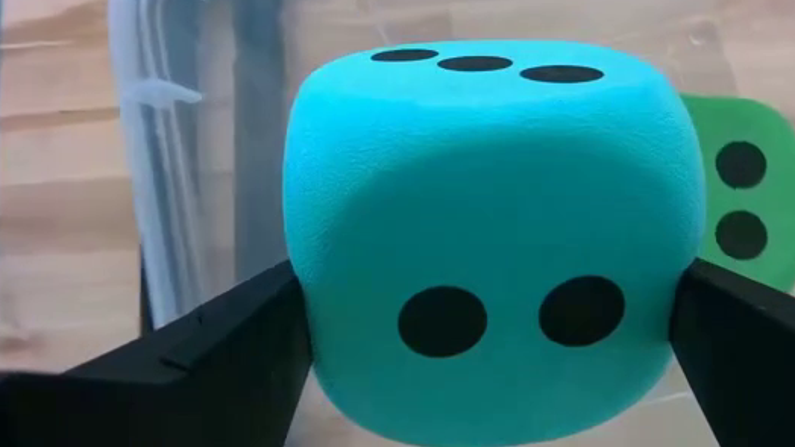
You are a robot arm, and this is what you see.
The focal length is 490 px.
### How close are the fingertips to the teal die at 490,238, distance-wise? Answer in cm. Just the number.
3.0

